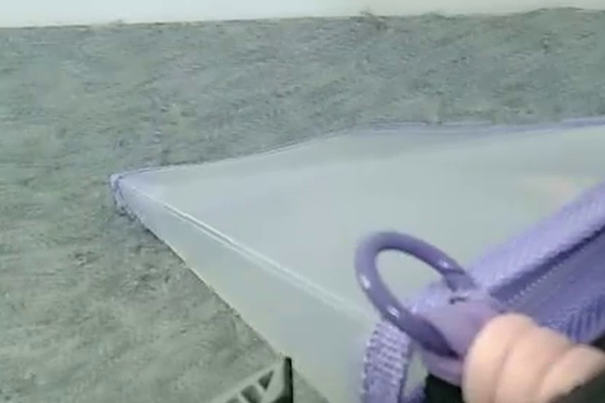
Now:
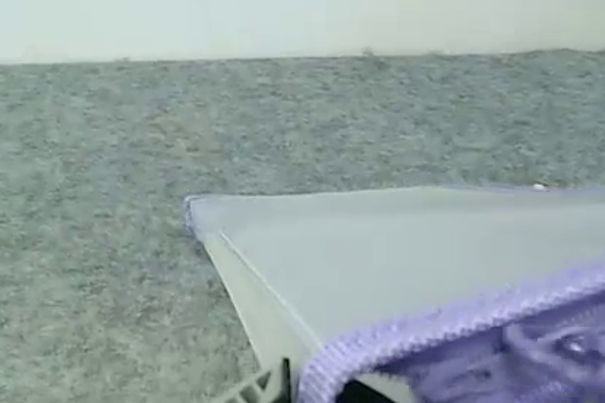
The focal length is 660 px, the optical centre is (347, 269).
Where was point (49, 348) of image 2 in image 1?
[47, 317]
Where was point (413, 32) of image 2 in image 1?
out of view
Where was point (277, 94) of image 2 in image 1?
[274, 57]
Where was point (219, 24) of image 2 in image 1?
out of view
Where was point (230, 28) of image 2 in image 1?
out of view
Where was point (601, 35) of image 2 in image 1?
out of view
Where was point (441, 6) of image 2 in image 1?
out of view
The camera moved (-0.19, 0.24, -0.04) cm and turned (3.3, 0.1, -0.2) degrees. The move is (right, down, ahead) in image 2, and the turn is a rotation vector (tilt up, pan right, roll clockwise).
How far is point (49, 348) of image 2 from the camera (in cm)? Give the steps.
Match in image 1: (47, 317)
Lens distortion: small
Corrected for the turn = (47, 317) rotated by (-3.3, -0.1, 0.2) degrees = (44, 354)
Shift in y = 354 - 348 = 6 px, too small to triangulate
Depth by eye ~ 25.3 cm
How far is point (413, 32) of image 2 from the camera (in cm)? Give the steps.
Match in image 1: out of view, so can't triangulate
Depth by eye ~ 46.3 cm
